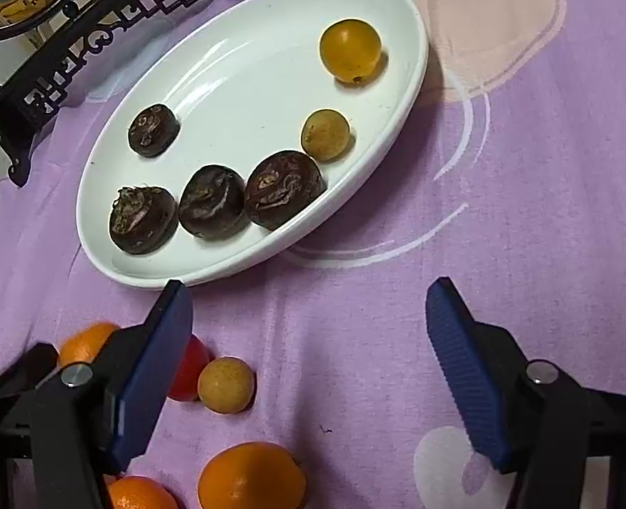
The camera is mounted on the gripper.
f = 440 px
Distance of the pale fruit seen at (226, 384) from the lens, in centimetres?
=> Depth: 17.7 centimetres.
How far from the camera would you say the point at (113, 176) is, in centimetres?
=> The point at (113, 176) sits about 30.3 centimetres away.
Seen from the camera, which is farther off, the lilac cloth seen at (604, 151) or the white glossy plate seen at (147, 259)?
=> the white glossy plate
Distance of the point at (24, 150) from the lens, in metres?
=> Close to 0.487 metres.
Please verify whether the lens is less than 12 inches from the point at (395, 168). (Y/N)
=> Y
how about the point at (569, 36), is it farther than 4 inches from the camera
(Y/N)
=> Y
